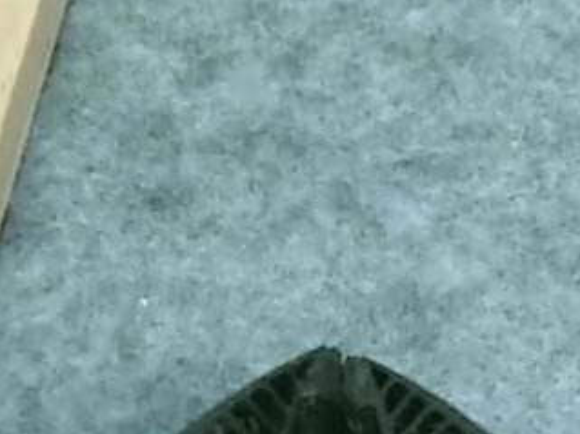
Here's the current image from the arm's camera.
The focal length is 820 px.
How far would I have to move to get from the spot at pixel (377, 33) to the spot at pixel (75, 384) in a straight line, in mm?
83 mm
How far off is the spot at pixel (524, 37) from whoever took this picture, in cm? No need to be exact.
15 cm
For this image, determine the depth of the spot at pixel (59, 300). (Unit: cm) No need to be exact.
15 cm
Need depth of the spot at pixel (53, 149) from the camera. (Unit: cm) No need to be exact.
16 cm
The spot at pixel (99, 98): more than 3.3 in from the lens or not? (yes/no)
yes
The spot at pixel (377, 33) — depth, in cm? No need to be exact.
15 cm
